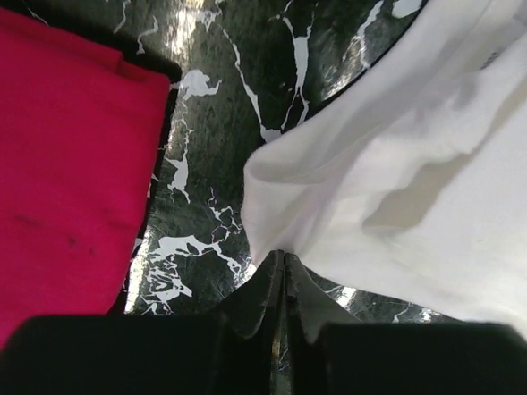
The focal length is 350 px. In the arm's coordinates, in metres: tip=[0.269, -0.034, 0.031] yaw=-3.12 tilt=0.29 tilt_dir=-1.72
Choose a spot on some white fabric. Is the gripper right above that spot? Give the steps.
White fabric: pixel (422, 192)
Where the gripper would land: (282, 249)
Error right in the image ≈ 0.056 m
Error up in the image ≈ 0.032 m
Image right, in the arm's axes = (cos(yaw), sin(yaw)) = (cos(-3.12), sin(-3.12)) = (-1.000, -0.022)
Image up, in the arm's axes = (-sin(yaw), cos(yaw)) = (0.022, -1.000)
Move = error right × image right + error up × image up = 0.056 × (-1.000, -0.022) + 0.032 × (0.022, -1.000) = (-0.055, -0.033) m
Goal = tip + move = (0.269, -0.034) + (-0.055, -0.033) = (0.214, -0.067) m
Length of the move = √((-0.055)² + (-0.033)²) = 0.064 m
Lined up (within 0.02 m)? 0.064 ≥ 0.02, so no
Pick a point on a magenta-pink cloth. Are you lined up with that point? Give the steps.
Magenta-pink cloth: pixel (82, 112)
Where the gripper would land: (282, 249)
Error right in the image ≈ -0.065 m
Error up in the image ≈ 0.064 m
Image right, in the arm's axes = (cos(yaw), sin(yaw)) = (cos(-3.12), sin(-3.12)) = (-1.000, -0.022)
Image up, in the arm's axes = (-sin(yaw), cos(yaw)) = (0.022, -1.000)
Move = error right × image right + error up × image up = -0.065 × (-1.000, -0.022) + 0.064 × (0.022, -1.000) = (0.066, -0.063) m
Goal = tip + move = (0.269, -0.034) + (0.066, -0.063) = (0.335, -0.097) m
Length of the move = √(0.066² + (-0.063)²) = 0.091 m
Lined up (within 0.02 m)? 0.091 ≥ 0.02, so no
